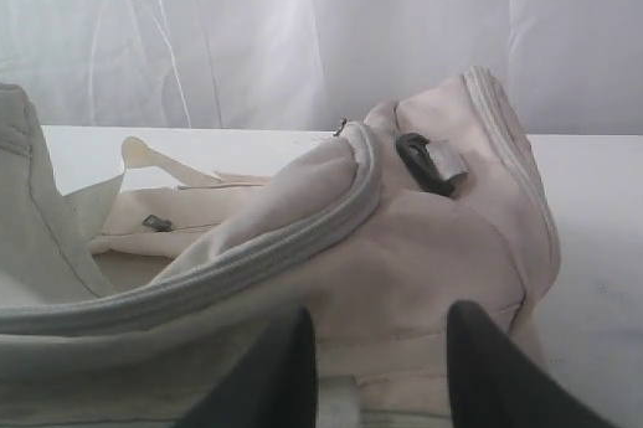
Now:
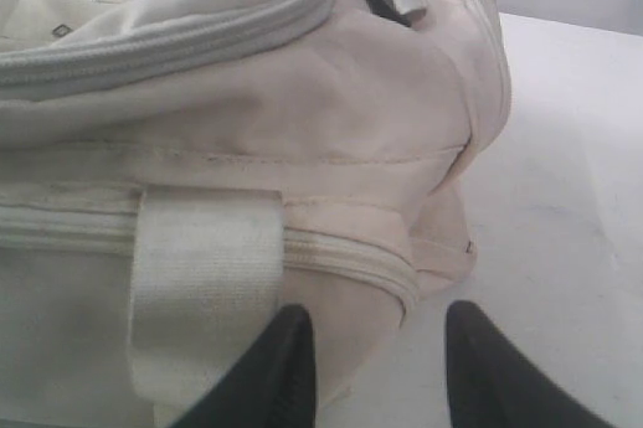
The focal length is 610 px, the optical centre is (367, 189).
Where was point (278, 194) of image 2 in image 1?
[353, 378]
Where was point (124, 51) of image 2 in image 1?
[213, 276]
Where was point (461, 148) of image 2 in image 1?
[517, 305]
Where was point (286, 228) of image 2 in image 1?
[363, 412]
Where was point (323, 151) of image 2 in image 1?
[389, 328]
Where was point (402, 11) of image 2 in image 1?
[446, 177]
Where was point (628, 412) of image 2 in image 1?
out of view
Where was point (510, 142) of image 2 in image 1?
[576, 265]
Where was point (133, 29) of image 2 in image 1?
[218, 255]
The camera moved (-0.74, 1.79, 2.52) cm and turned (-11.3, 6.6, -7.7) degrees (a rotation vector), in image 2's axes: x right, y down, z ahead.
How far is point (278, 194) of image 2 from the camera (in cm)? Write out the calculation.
Match in image 1: (353, 378)
Lens distortion: small
With the camera's turn undone = (353, 378) rotated by (11.3, -6.6, 7.7) degrees = (267, 246)
Disparity in y = 246 - 194 = 52 px
Pixels from centre = 246 - 189 = 57 px
Depth = (focal length × move down - pixels from centre × move ahead) / disparity = (610 × 1.79 - 57 × 2.52) / 52 = (1091.9 - 143.64) / 52 = 948.26 / 52 = 18.2 cm
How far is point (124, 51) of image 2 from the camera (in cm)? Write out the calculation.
Match in image 1: (213, 276)
Lens distortion: small
With the camera's turn undone = (213, 276) rotated by (11.3, -6.6, 7.7) degrees = (134, 129)
Disparity in y = 129 - 51 = 78 px
Pixels from centre = 129 - 189 = -60 px
Depth = (focal length × move down - pixels from centre × move ahead) / disparity = (610 × 1.79 - (-60) × 2.52) / 78 = (1091.9 - (-151.2)) / 78 = 1243.1 / 78 = 15.9 cm
